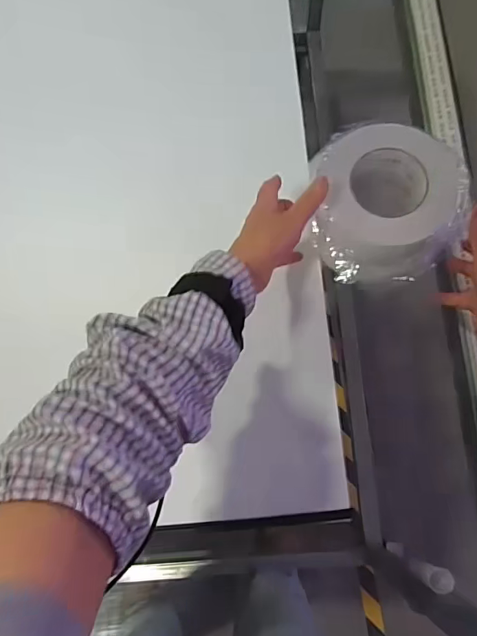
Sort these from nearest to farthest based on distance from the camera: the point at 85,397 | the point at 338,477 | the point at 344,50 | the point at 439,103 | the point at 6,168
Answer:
the point at 85,397 < the point at 338,477 < the point at 439,103 < the point at 6,168 < the point at 344,50

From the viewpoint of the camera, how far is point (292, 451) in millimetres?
474

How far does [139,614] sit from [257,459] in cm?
85.7

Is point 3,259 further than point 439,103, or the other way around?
point 3,259

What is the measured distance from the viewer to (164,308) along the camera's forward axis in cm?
32.7

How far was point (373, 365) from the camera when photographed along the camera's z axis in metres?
1.25

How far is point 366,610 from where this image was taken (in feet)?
3.52

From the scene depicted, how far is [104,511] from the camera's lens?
0.757 feet

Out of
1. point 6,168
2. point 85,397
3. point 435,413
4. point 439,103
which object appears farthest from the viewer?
point 6,168

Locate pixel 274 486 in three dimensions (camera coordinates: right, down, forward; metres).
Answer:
(0.041, 0.190, 0.467)

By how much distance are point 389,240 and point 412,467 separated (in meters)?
1.01

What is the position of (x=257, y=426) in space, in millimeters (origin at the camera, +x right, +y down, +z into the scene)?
(23, 126, 488)

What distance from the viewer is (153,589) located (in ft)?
3.49

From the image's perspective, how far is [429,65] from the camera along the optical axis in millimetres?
619

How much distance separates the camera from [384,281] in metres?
0.49

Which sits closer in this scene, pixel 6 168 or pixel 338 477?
pixel 338 477

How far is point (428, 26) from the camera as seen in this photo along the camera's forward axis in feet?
2.09

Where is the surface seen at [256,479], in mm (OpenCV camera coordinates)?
(21, 183, 472)

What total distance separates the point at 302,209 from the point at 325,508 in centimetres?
30.5

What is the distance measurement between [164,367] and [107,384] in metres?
0.04

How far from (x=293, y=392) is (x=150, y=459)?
253mm

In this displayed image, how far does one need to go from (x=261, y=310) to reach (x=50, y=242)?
1178 millimetres
